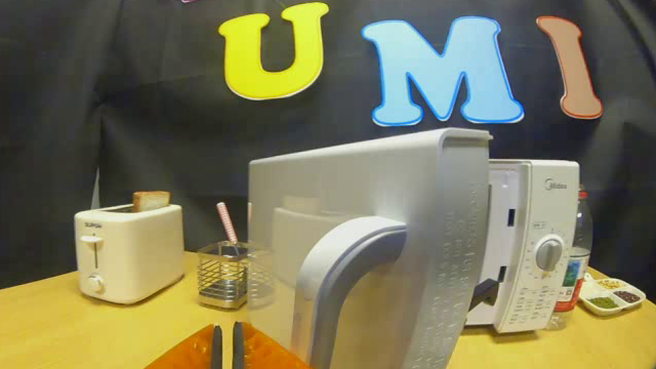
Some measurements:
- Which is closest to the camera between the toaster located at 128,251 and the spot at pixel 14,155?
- The toaster located at 128,251.
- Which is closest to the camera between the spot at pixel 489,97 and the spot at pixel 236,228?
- The spot at pixel 489,97.
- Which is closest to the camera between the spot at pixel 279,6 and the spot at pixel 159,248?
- The spot at pixel 159,248.
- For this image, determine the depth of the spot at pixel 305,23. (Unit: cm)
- 77.5 centimetres.
